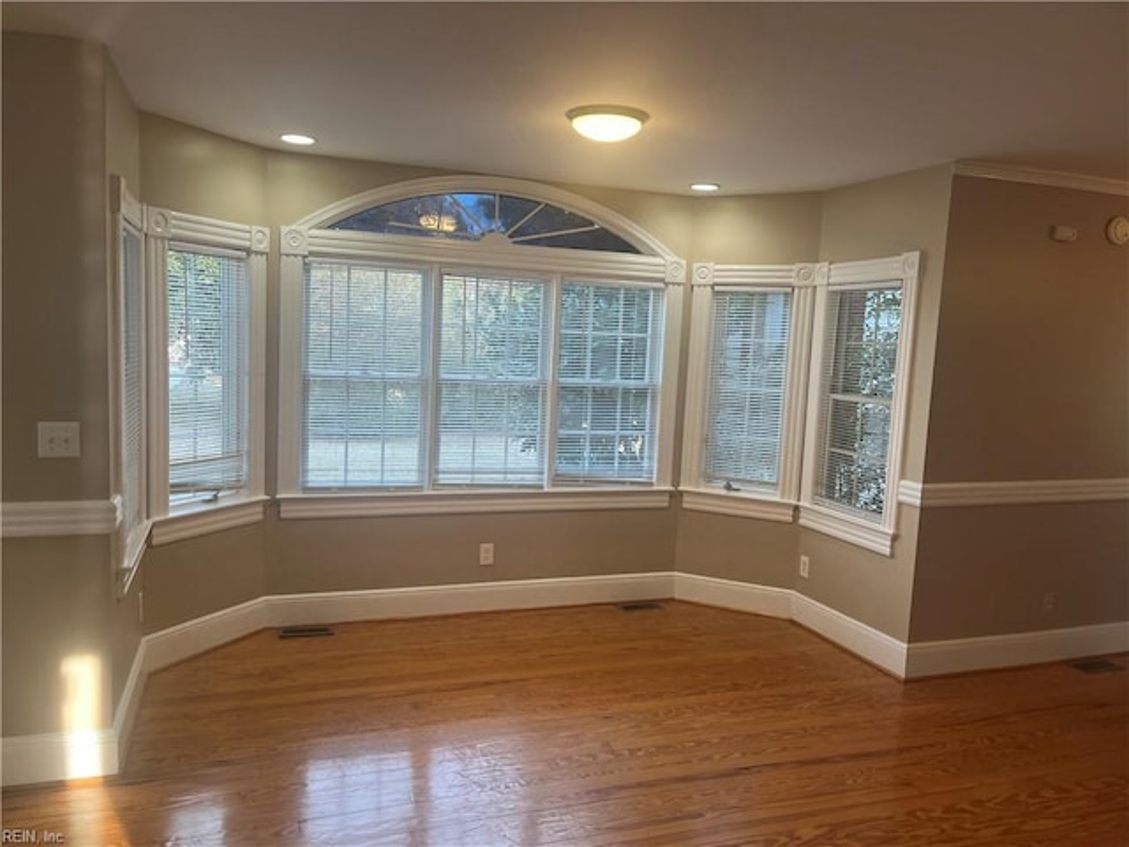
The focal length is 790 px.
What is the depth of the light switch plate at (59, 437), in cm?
252.5
